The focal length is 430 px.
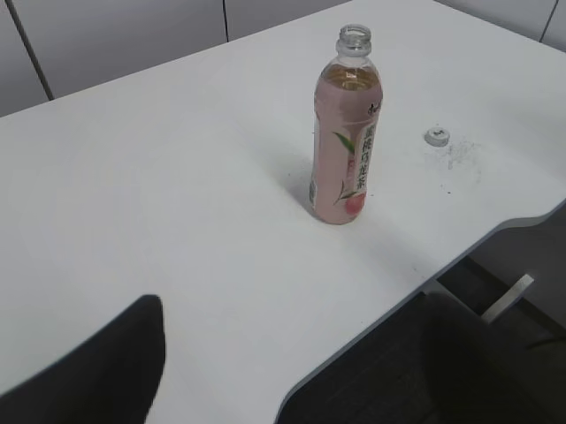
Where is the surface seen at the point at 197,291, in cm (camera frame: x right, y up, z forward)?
(-6.8, -7.1, 33.4)

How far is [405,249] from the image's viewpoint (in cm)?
36.6

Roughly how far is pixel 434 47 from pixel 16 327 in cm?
60.4

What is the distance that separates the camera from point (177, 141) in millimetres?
466

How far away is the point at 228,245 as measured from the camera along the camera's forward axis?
1.201 ft

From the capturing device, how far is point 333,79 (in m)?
0.303

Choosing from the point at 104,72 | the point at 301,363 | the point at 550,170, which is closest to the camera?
the point at 301,363

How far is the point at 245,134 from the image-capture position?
0.476m

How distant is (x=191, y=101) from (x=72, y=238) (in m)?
0.224

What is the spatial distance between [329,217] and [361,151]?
0.073 m

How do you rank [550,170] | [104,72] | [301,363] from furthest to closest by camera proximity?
[104,72] → [550,170] → [301,363]

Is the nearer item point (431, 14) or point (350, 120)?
point (350, 120)

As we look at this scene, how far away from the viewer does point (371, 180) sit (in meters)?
0.426

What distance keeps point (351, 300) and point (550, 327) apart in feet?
2.948

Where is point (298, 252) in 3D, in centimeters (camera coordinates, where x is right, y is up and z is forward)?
(1.1, -4.4, 36.2)

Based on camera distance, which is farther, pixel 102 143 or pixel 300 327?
pixel 102 143

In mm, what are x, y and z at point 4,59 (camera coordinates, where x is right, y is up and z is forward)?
(-360, 180, 560)

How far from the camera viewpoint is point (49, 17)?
566 mm

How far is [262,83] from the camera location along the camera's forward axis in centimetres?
55.3

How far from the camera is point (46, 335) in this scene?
30.7 centimetres

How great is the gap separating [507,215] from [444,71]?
0.864ft

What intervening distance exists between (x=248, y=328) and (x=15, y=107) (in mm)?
500

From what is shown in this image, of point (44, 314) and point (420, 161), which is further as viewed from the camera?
point (420, 161)
